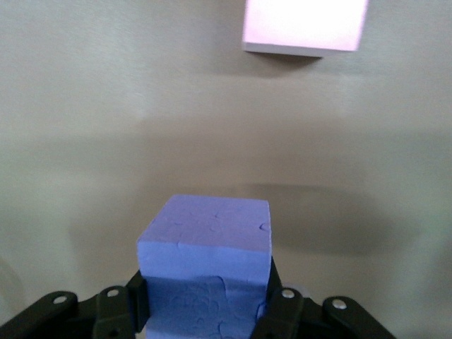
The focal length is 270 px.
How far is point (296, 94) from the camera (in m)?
0.21
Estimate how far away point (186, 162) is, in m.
0.24
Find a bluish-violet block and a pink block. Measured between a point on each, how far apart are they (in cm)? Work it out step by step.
Bluish-violet block: pixel (205, 248), depth ≈ 11.6 cm
Pink block: pixel (299, 27), depth ≈ 14.6 cm
Difference across the image ≈ 12.0 cm
Depth difference = 14.6 - 11.6 = 3.0 cm
Distance = √(difference across the image² + depth difference²) = √(12.0² + 3.0²) = 12.4 cm
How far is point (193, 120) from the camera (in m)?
0.23
